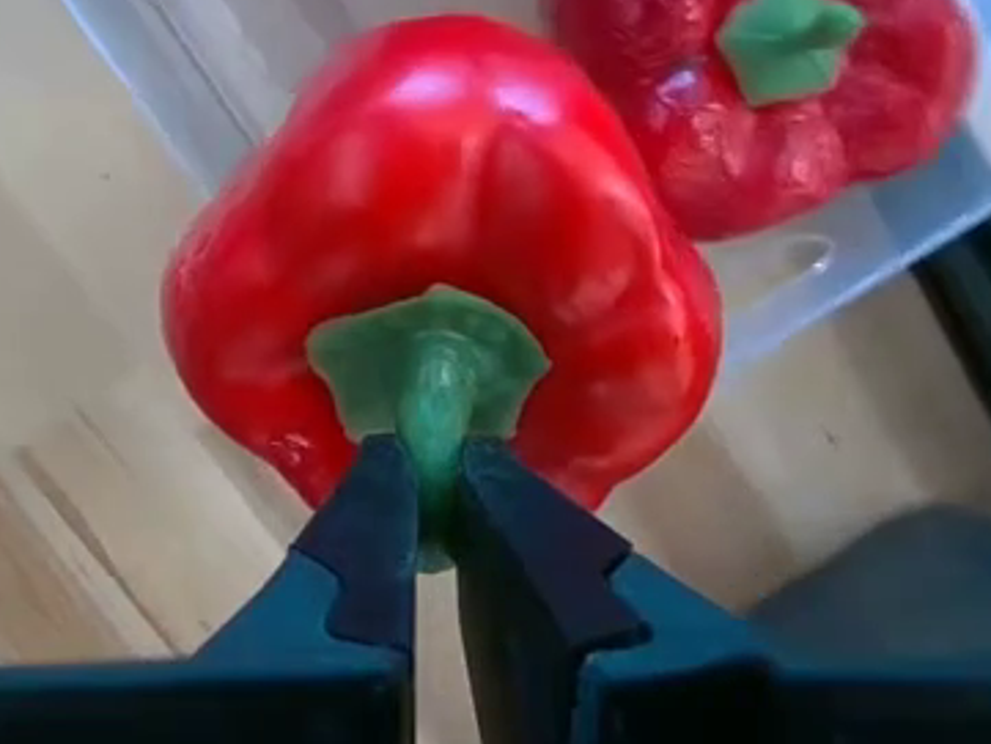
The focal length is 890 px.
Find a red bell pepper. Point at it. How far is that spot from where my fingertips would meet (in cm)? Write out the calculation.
Where the fingertips would meet: pixel (453, 480), depth ≈ 10.9 cm
Red bell pepper: pixel (435, 251), depth ≈ 11.4 cm
Ahead = object depth - fingertip depth = 11.4 - 10.9 = 0.5 cm
Right of the fingertips ≈ -0.2 cm
Down from the fingertips ≈ -2.8 cm
Distance = √(ahead² + right² + down²) = √(0.5² + (-0.2)² + (-2.8)²) = 2.9 cm
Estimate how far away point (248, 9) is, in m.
0.22
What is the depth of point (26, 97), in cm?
22.6
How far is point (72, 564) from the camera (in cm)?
25.7
